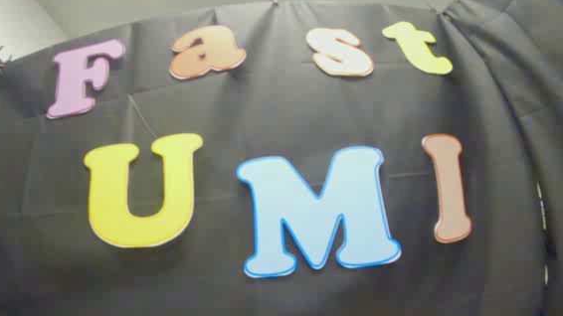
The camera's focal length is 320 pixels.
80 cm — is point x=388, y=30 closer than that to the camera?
No

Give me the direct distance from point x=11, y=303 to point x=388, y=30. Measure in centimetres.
166.7 cm

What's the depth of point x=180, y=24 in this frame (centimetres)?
111.2 cm

